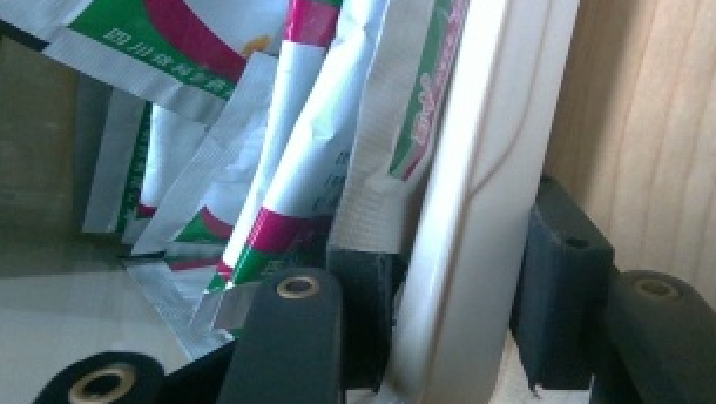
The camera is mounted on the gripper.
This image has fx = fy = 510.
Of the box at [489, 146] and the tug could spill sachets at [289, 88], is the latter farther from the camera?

Yes

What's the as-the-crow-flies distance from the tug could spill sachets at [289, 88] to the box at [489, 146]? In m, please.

0.045 meters

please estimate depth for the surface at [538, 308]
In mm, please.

78 millimeters

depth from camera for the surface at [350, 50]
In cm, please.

8.7 centimeters

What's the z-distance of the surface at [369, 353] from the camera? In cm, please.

8.5 centimeters

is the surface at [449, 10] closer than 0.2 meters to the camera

Yes

